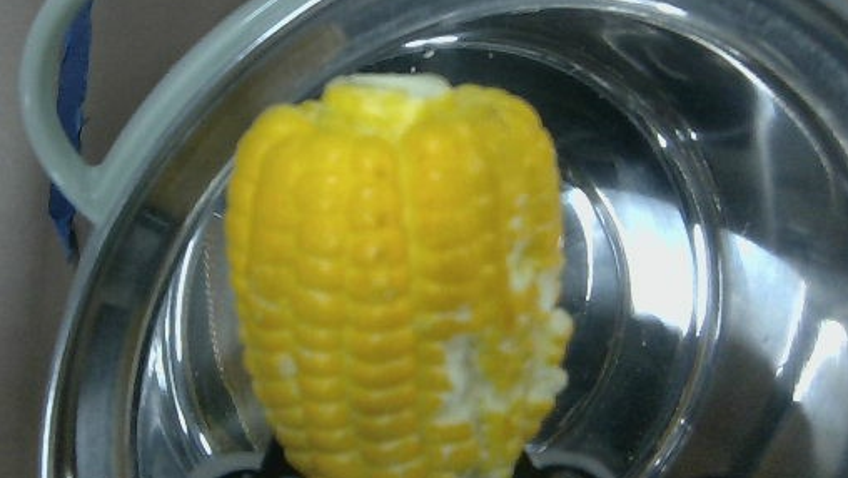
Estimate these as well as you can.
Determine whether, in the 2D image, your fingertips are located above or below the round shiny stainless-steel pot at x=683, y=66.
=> In the 2D image, the fingertips are below the round shiny stainless-steel pot at x=683, y=66.
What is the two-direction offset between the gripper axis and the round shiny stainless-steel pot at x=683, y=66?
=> Centering the claw on the round shiny stainless-steel pot means moving it 8.5 centimetres right and 7.2 centimetres up.
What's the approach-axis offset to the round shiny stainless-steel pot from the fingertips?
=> To be level with the round shiny stainless-steel pot, the gripper must still advance 6.0 centimetres.
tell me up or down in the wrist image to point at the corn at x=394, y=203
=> To face the corn head-on, the arm should shift in its camera frame up.
